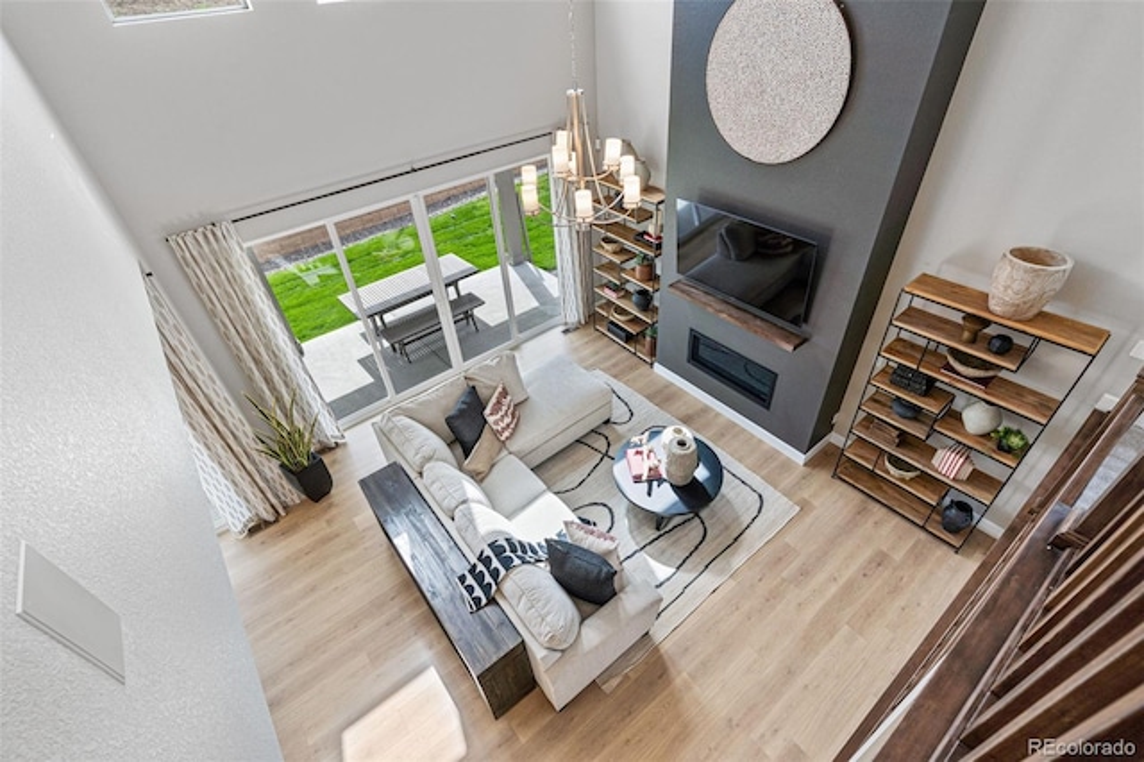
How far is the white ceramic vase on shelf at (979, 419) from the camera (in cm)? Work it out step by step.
Opposite edges: (961, 418), (1001, 418)
Actual span ≈ 27.0 cm
Span in pixels = 1001 − 961 = 40 px
Focal length ≈ 540 px
Distance from the camera = focal length × actual span ÷ span in pixels = 540 × 27.0 ÷ 40 = 364.5 cm
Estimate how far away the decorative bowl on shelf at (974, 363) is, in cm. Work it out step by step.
Opposite edges: (946, 353), (999, 373)
Actual span ≈ 36.6 cm
Span in pixels = √((999 − 946)² + (373 − 353)²) = 57 px
Distance from the camera = focal length × actual span ÷ span in pixels = 540 × 36.6 ÷ 57 = 346.7 cm
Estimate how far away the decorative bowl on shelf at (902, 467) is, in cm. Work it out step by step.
Opposite edges: (884, 456), (919, 475)
Actual span ≈ 31.6 cm
Span in pixels = √((919 − 884)² + (475 − 456)²) = 40 px
Distance from the camera = focal length × actual span ÷ span in pixels = 540 × 31.6 ÷ 40 = 426.6 cm
